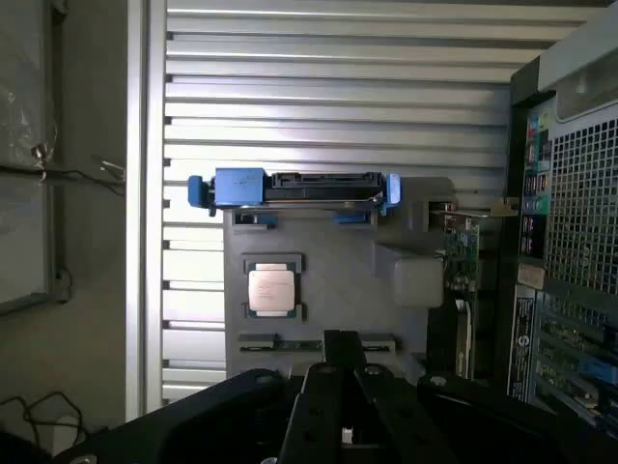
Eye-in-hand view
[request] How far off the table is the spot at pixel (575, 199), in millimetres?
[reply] Measured up from the table, the spot at pixel (575, 199) is at 86 millimeters.
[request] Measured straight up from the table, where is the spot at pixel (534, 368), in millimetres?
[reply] Measured up from the table, the spot at pixel (534, 368) is at 20 millimeters.
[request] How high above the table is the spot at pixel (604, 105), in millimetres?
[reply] Measured up from the table, the spot at pixel (604, 105) is at 109 millimeters.
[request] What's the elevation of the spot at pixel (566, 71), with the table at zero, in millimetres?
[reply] The spot at pixel (566, 71) is 89 millimeters above the table.
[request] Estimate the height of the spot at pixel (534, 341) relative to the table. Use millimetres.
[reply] The spot at pixel (534, 341) is 17 millimeters above the table.
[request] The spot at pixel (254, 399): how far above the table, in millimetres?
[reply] Measured up from the table, the spot at pixel (254, 399) is at 270 millimeters.
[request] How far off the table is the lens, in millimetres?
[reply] The lens's height over the table is 364 millimeters.
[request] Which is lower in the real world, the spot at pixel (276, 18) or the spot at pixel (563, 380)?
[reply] The one that's lower is the spot at pixel (276, 18).
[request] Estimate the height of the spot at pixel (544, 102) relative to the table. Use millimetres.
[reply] The spot at pixel (544, 102) is 41 millimeters above the table.
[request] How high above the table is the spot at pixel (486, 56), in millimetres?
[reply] Measured up from the table, the spot at pixel (486, 56) is at 0 millimeters.
